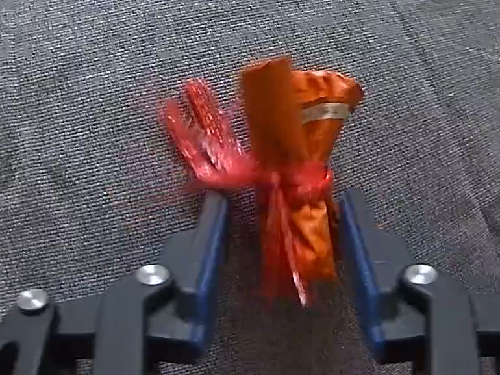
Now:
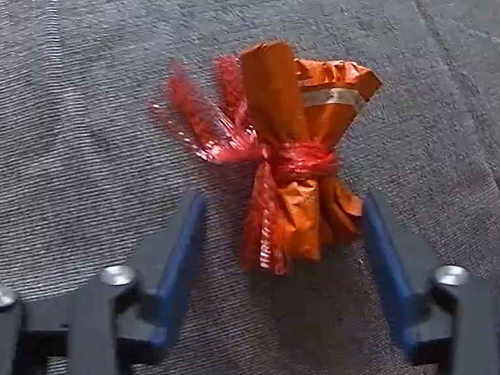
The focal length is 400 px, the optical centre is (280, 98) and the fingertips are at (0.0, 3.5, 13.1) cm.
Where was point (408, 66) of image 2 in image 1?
[389, 90]
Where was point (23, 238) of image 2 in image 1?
out of view
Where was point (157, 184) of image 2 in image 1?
[114, 223]
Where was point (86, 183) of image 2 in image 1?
[44, 221]
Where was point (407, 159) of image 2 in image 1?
[384, 194]
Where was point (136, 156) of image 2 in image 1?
[93, 194]
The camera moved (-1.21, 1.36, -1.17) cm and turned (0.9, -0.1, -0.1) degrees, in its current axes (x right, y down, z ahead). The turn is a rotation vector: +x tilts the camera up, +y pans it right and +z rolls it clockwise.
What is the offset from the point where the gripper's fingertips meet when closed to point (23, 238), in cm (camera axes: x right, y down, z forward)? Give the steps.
In image 1: out of view, so can't triangulate
Estimated depth ≈ 11.1 cm
Right of the camera ≈ -8.9 cm
Down from the camera ≈ 4.9 cm
From the fingertips = (right, down, depth) − fingertips = (-8.9, 4.9, 11.1) − (0.0, 3.5, 13.1) = (-8.9, 1.4, -2.0) cm
Between the fingers? no
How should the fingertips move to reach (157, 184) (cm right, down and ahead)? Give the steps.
In image 1: (114, 223)
Lens distortion: too large to triangulate
Estimated depth ≈ 13.0 cm
Right of the camera ≈ -4.2 cm
Down from the camera ≈ 2.9 cm
From the fingertips = (right, down, depth) − fingertips = (-4.2, 2.9, 13.0) − (0.0, 3.5, 13.1) = (-4.2, -0.6, -0.1) cm
Between the fingers? maybe
